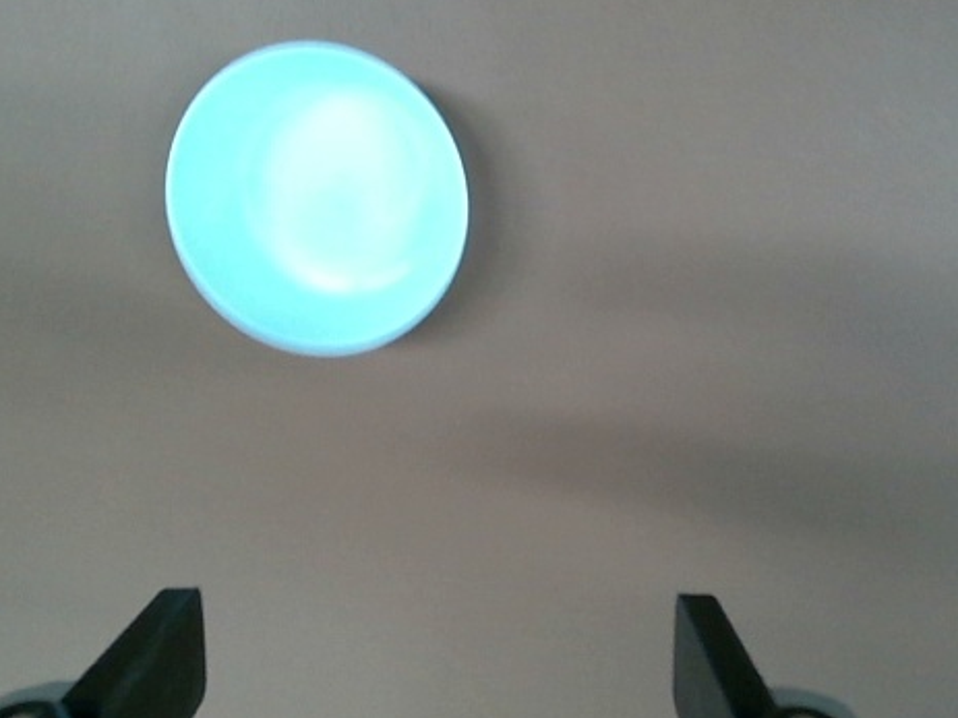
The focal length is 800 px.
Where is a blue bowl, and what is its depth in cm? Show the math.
Location: (317, 183)
Edge pixels: (316, 42), (316, 354)
Size in the image = 354 - 42 = 312 px
Actual size ≈ 12.4 cm
Depth = focal length * actual size / size in the image = 800 * 12.4 / 312 = 31.8 cm
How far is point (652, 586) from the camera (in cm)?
40.2
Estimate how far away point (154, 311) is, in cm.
37.7
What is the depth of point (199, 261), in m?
0.327
